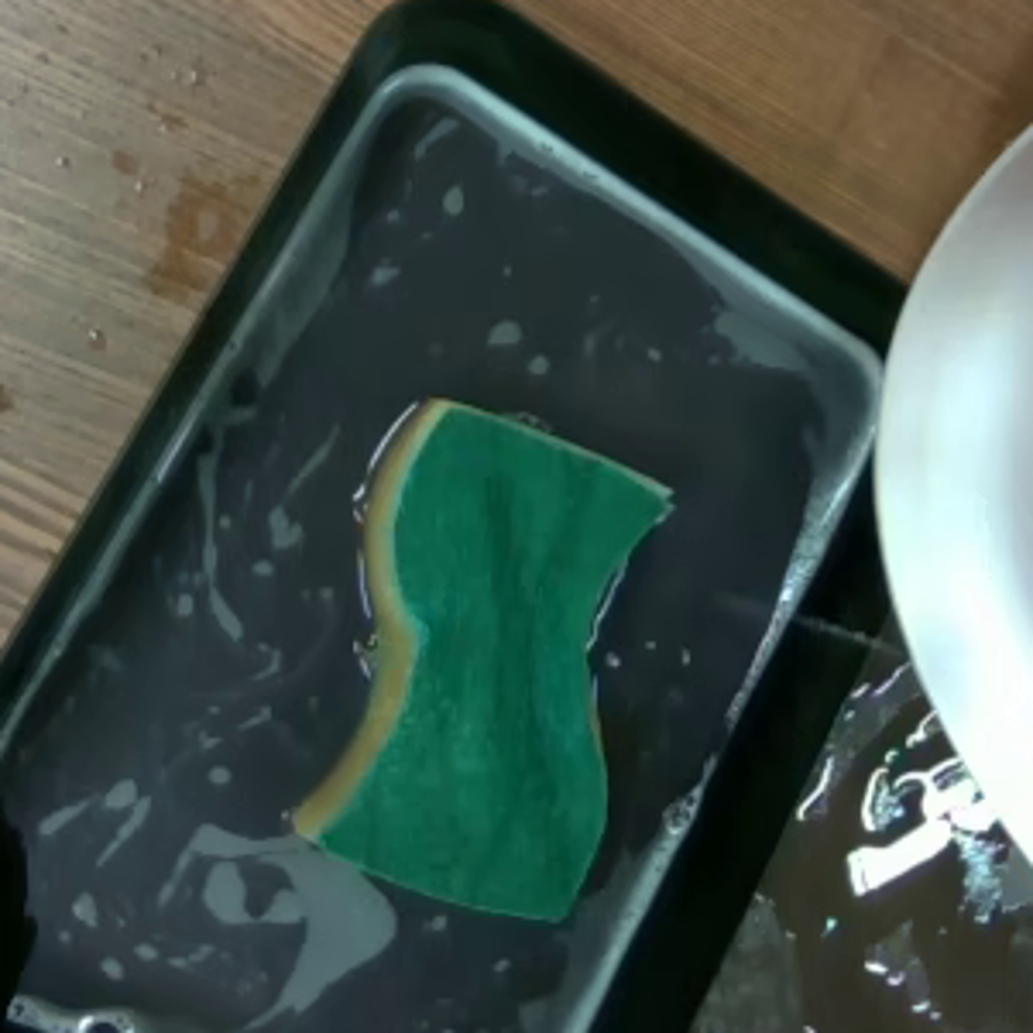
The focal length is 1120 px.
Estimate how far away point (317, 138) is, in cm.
28.2
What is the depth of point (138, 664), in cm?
26.9
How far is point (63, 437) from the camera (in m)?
0.267
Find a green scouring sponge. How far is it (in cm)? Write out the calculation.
Position in the image: (454, 808)
Edge pixels: (431, 893), (538, 432)
Size in the image = sqrt((538 - 431)^2 + (893 - 432)^2) = 473 px
Physical size: about 11.8 cm
Depth = focal length * physical size / size in the image = 1120 * 11.8 / 473 = 27.9 cm
